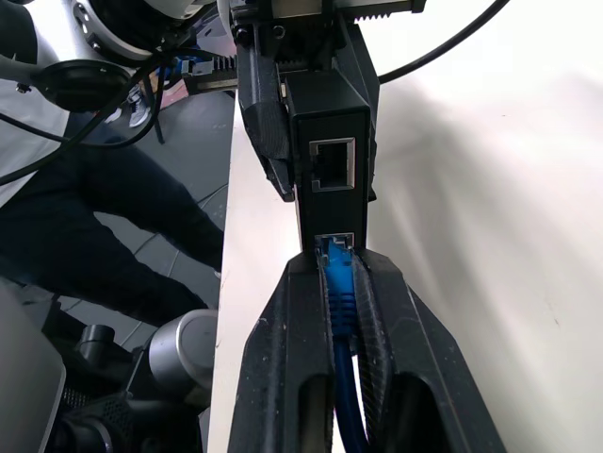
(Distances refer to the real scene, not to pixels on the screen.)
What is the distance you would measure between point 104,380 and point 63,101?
305mm

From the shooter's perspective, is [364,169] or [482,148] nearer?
[364,169]

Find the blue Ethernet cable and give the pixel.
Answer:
(338,311)

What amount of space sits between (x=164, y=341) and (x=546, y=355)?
0.324 meters

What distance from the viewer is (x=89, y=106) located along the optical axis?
282 mm

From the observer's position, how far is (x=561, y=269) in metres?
0.163

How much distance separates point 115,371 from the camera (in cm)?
42.9

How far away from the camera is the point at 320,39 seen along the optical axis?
12.7cm

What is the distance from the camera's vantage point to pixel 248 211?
0.304 m

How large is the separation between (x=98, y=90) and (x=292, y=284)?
10.51 inches

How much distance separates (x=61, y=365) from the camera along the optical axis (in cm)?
24.7

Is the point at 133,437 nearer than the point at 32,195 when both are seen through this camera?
Yes

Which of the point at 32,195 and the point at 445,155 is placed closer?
the point at 445,155

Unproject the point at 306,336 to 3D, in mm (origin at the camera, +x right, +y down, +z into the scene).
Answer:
(2, 19, 63)

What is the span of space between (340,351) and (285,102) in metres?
0.070

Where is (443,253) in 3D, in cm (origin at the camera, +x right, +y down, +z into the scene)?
(7.6, 1.4, 19.2)

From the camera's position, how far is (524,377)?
0.147 meters

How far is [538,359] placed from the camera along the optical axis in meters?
0.148
